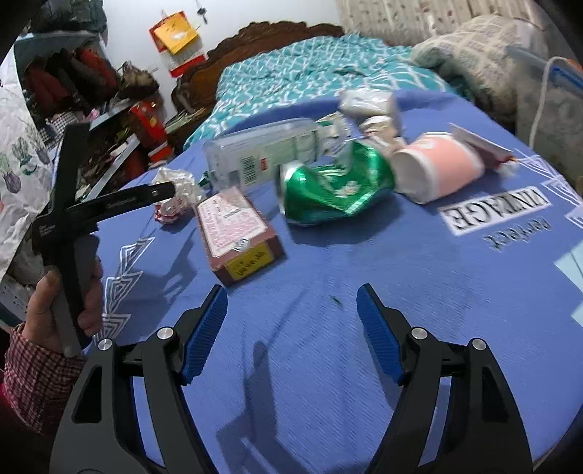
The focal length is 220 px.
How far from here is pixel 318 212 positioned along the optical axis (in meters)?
0.17

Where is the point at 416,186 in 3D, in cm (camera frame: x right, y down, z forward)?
(10.9, -4.2, 17.2)

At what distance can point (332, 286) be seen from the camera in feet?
0.51

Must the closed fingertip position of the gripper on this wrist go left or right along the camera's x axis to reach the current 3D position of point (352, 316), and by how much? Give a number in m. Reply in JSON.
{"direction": "right", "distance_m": 0.039}

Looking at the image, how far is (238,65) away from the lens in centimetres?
148.2

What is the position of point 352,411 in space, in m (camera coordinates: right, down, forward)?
(0.035, 0.099, 0.094)

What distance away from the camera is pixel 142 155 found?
5.191 feet

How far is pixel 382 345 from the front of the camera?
7.3cm

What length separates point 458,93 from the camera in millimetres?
438

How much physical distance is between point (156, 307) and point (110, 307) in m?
0.10

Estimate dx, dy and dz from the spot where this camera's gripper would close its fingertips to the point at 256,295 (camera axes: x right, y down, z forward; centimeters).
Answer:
(-2.8, 1.0, 3.9)

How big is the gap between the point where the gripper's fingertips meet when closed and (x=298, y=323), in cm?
2.7

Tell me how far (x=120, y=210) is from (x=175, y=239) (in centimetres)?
11.1

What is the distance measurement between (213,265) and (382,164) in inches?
6.04

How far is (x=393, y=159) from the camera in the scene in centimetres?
17.9

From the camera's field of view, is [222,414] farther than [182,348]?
Yes

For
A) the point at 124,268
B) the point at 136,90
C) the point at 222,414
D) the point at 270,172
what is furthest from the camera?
the point at 136,90

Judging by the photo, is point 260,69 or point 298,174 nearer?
point 298,174

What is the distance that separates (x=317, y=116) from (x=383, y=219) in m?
0.35

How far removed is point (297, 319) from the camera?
145mm

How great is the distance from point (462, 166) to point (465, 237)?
0.07 m

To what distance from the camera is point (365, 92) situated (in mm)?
214

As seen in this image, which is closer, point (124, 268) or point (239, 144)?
point (239, 144)

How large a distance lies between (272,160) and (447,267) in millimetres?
184

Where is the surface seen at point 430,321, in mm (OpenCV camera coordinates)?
(88, 55, 115)

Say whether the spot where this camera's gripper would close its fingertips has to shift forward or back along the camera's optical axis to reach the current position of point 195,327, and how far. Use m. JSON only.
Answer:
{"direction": "back", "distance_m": 0.054}

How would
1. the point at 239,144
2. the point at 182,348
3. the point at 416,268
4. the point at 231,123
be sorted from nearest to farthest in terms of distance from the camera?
1. the point at 182,348
2. the point at 416,268
3. the point at 239,144
4. the point at 231,123
